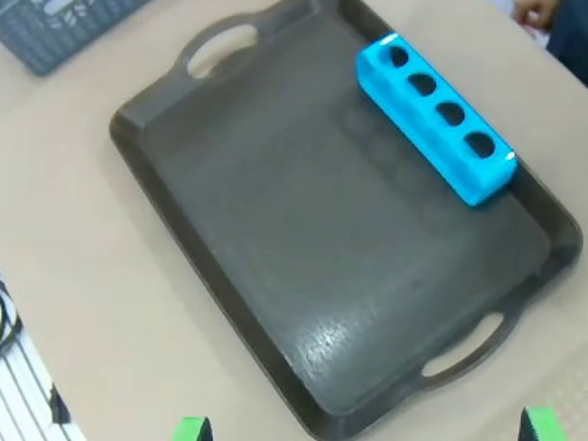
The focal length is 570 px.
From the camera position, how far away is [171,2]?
0.640 metres

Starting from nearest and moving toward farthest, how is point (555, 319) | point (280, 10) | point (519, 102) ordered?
point (555, 319) < point (519, 102) < point (280, 10)

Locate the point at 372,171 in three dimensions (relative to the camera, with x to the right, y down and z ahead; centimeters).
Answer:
(7.1, -4.5, 51.4)

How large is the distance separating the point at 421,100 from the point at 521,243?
0.499 ft

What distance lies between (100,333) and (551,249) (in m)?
0.419

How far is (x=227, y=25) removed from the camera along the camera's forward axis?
0.566 metres

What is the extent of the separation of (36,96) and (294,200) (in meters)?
0.356

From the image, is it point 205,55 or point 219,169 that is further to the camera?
point 205,55

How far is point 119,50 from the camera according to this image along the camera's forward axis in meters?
0.626

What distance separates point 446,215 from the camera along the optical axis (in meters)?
0.488

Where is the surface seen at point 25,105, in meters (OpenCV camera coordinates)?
(-0.325, -0.141, 0.625)

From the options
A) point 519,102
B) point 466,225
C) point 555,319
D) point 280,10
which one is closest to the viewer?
point 555,319

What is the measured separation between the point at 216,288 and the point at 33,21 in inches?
14.39

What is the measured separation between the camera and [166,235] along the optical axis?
1.747 feet

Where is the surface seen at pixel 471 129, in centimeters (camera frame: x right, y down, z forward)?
(14.5, -7.7, 45.0)

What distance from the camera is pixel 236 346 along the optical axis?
0.484m

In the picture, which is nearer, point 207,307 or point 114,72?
point 207,307

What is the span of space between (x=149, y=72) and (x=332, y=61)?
0.203 metres

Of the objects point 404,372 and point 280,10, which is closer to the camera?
point 404,372

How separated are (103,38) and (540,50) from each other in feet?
1.628

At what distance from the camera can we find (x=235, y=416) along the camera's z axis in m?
0.463

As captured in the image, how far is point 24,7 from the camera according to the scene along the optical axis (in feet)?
1.740

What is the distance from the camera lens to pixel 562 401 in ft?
1.375
